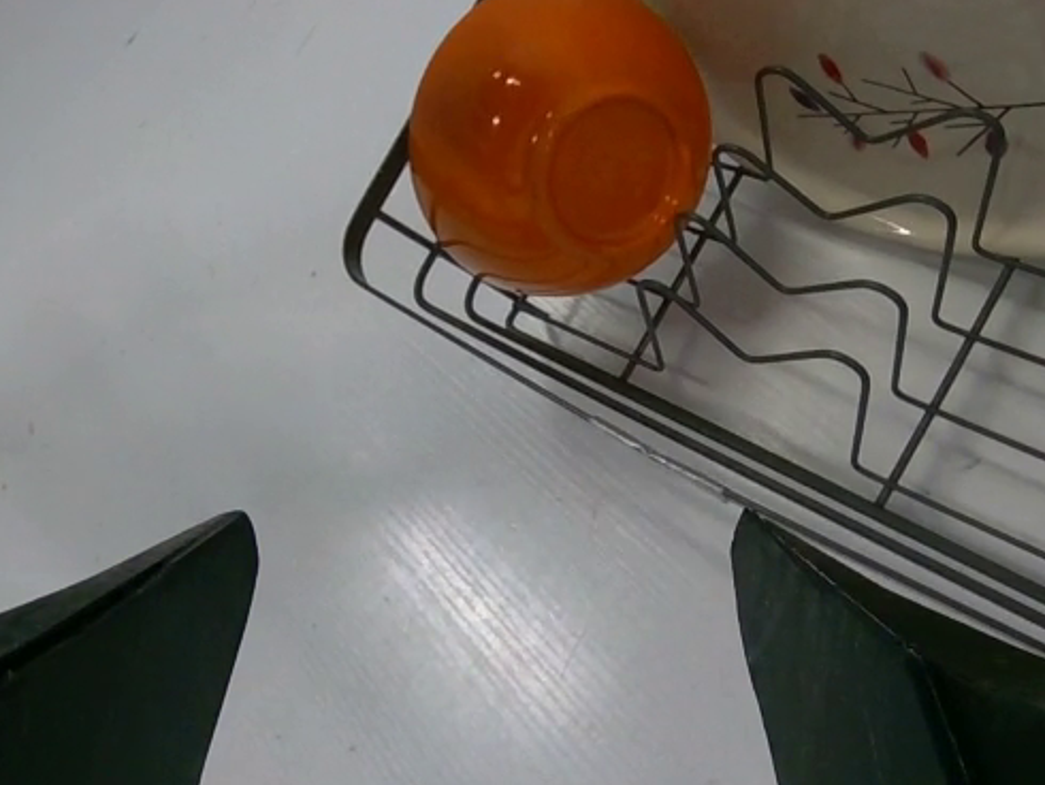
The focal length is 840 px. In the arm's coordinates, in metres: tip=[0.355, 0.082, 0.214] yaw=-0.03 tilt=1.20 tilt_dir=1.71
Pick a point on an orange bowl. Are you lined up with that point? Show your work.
Orange bowl: at (561, 120)
Spot straight below the gripper: (719, 615)
Offset right in the picture ≈ -0.015 m
Offset up in the picture ≈ 0.144 m
Picture right, in the arm's axes = (cos(yaw), sin(yaw)) = (cos(-0.03), sin(-0.03)) = (1.000, -0.030)
Picture up, in the arm's axes = (-sin(yaw), cos(yaw)) = (0.030, 1.000)
Move = offset right × picture right + offset up × picture up = -0.015 × (1.000, -0.030) + 0.144 × (0.030, 1.000) = (-0.011, 0.144) m
New position = tip + move = (0.355, 0.082) + (-0.011, 0.144) = (0.344, 0.226) m
Distance to move = √((-0.011)² + 0.144²) = 0.144 m
Lined up (within 0.02 m)? 0.144 ≥ 0.02, so no
